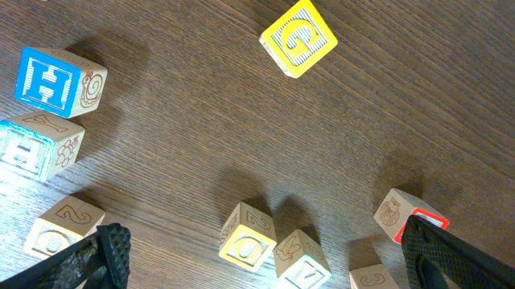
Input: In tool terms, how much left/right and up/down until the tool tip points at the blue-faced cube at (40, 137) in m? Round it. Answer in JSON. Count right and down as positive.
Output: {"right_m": -0.12, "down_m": -0.01}
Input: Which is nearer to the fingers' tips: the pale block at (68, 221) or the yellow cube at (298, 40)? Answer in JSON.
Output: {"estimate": "yellow cube"}
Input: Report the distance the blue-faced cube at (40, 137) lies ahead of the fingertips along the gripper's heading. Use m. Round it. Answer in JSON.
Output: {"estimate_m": 0.06}
